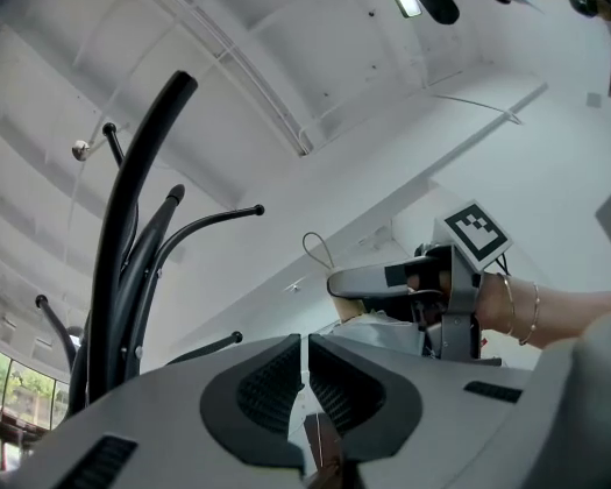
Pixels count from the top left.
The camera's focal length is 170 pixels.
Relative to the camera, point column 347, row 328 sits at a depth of 15.1 cm.
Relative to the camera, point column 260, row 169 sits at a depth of 208.1 cm.
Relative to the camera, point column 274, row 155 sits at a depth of 198.2 cm.
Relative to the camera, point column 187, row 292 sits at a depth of 210.0 cm.
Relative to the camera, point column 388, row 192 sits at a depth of 104.6 cm.
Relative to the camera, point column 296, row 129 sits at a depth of 170.1 cm.
